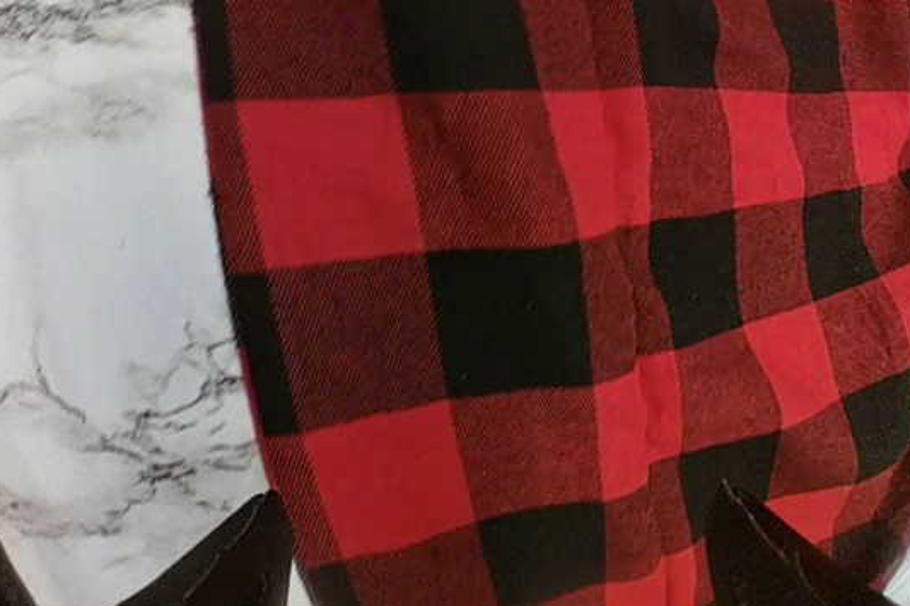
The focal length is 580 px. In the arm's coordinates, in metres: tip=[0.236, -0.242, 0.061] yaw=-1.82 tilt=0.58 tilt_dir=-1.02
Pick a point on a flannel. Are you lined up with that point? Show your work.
Flannel: at (588, 94)
Spot straight below the gripper: (416, 434)
Offset right in the picture ≈ 0.049 m
Offset up in the picture ≈ 0.088 m
Picture right, in the arm's axes = (cos(yaw), sin(yaw)) = (cos(-1.82), sin(-1.82)) = (-0.247, -0.969)
Picture up, in the arm's axes = (-sin(yaw), cos(yaw)) = (0.969, -0.247)
Move = offset right × picture right + offset up × picture up = 0.049 × (-0.247, -0.969) + 0.088 × (0.969, -0.247) = (0.073, -0.069) m
Target = tip + move = (0.236, -0.242) + (0.073, -0.069) = (0.309, -0.311) m
Length of the move = √(0.073² + (-0.069)²) = 0.100 m
Lined up (within 0.02 m)? 0.100 ≥ 0.02, so no
